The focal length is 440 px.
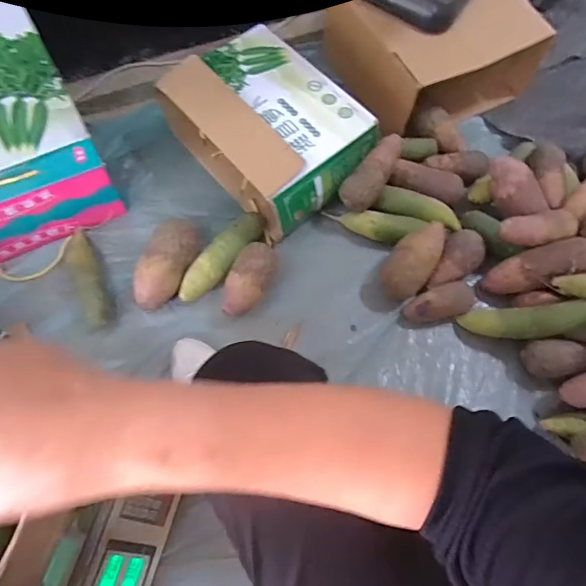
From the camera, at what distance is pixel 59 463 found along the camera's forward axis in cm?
17.4

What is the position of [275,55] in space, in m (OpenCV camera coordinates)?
(-0.035, -0.478, 0.885)

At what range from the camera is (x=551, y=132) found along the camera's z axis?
102.7cm

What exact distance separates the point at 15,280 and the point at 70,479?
78.3cm

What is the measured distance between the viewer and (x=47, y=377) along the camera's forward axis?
189mm

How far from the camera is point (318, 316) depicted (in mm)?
804

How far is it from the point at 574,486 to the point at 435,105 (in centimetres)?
99.5

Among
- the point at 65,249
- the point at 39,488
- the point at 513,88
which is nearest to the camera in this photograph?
the point at 39,488

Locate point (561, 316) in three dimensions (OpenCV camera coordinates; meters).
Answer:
(0.452, 0.039, 0.739)

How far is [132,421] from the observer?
0.183 metres

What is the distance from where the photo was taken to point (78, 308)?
30.64 inches

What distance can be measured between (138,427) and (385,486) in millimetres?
120

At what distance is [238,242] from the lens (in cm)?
81.4

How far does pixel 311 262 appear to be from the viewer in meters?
0.855

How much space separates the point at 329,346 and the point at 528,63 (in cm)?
81.7

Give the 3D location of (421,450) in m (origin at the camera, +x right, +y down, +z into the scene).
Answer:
(0.063, 0.077, 0.214)

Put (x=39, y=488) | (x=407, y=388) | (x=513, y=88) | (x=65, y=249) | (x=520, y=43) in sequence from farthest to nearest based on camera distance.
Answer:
1. (x=513, y=88)
2. (x=520, y=43)
3. (x=65, y=249)
4. (x=407, y=388)
5. (x=39, y=488)

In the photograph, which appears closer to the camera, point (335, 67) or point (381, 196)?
point (381, 196)

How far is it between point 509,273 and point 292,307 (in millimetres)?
403

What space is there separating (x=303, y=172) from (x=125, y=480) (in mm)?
662

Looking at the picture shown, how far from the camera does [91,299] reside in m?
0.760

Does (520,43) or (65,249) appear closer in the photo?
(65,249)

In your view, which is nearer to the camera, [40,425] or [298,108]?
[40,425]
